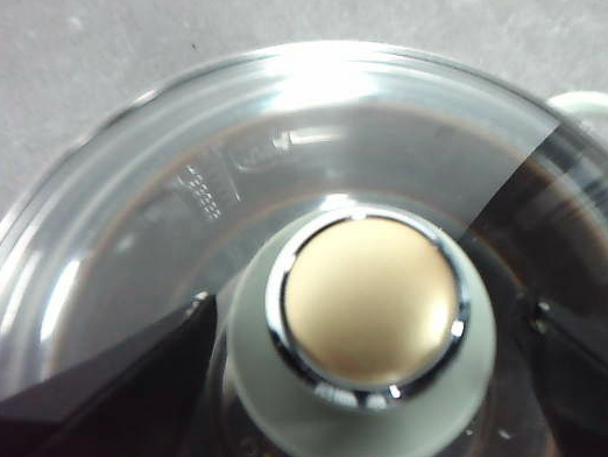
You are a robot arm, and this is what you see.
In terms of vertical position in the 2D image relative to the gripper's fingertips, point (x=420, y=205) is further up.
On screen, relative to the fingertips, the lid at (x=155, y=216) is higher.
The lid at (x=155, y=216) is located 0.11 metres from the end effector's fingertips.
